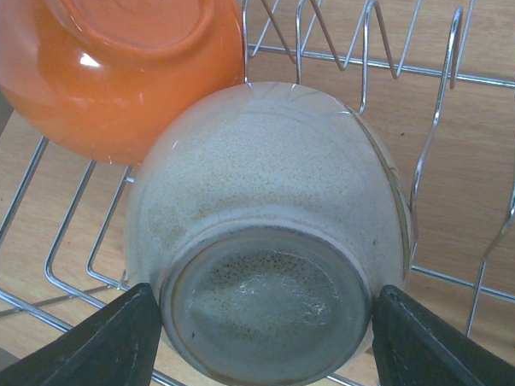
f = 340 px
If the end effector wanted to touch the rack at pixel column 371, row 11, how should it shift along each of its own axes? right: 7.2 cm, up: 8.0 cm and forward: 19.4 cm
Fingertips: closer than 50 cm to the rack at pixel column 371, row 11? yes
